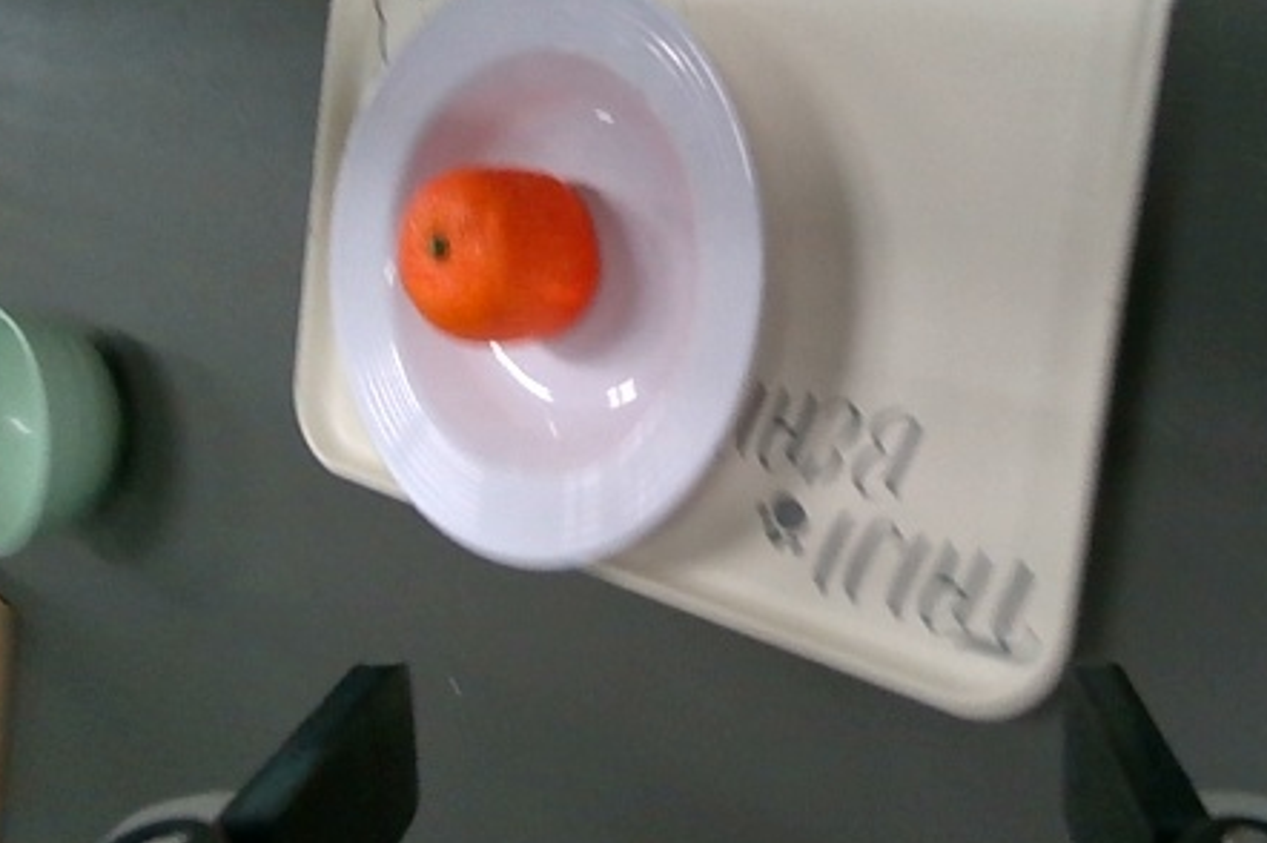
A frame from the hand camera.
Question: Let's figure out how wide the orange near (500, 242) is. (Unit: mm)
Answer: 71 millimeters

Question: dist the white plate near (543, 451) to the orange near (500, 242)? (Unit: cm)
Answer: 9.1 centimeters

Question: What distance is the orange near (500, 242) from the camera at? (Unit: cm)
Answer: 38.6 centimeters

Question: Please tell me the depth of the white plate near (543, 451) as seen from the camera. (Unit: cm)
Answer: 43.2 centimeters

